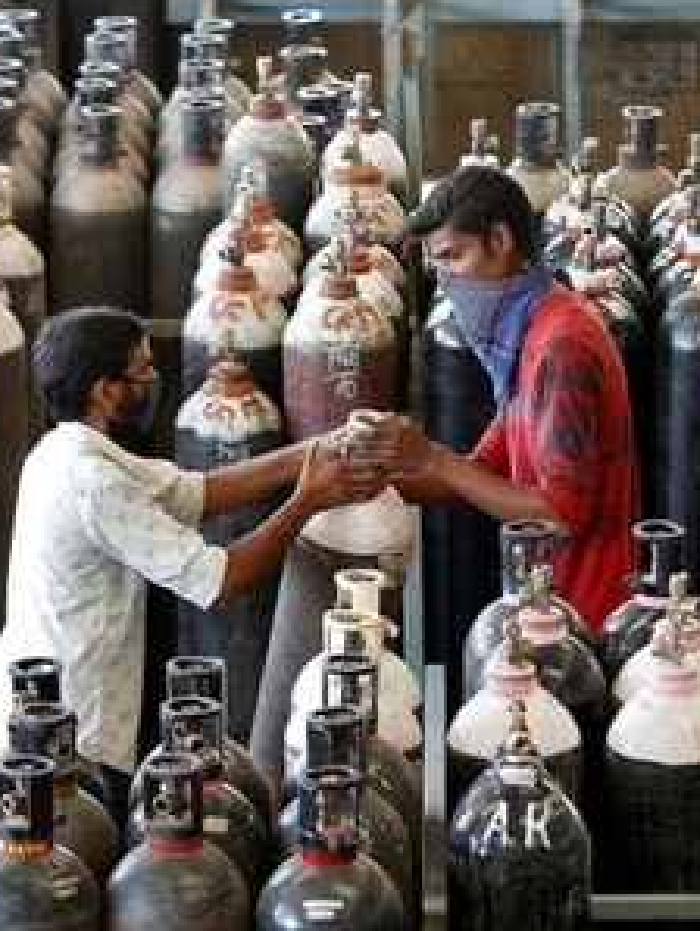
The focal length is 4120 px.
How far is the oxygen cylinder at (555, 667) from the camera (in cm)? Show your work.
Endpoints: (486, 653), (603, 737)
Physical size ≈ 21.0 cm
Size in the image = √((603 - 486)² + (737 - 653)²) = 144 px
Distance = focal length × physical size / size in the image = 4120 × 21.0 / 144 = 600.8 cm
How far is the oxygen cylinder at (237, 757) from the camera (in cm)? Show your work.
Endpoints: (200, 655), (264, 818)
Physical size ≈ 24.2 cm
Size in the image = √((264 - 200)² + (818 - 655)²) = 175 px
Distance = focal length × physical size / size in the image = 4120 × 24.2 / 175 = 569.7 cm
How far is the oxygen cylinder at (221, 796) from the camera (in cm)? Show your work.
Endpoints: (173, 699), (255, 897)
Physical size ≈ 28.4 cm
Size in the image = √((255 - 173)² + (897 - 699)²) = 214 px
Distance = focal length × physical size / size in the image = 4120 × 28.4 / 214 = 546.8 cm
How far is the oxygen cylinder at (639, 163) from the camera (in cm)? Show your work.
Endpoints: (662, 110), (634, 213)
Physical size ≈ 22.1 cm
Size in the image = √((662 - 634)² + (213 - 110)²) = 107 px
Distance = focal length × physical size / size in the image = 4120 × 22.1 / 107 = 851.0 cm
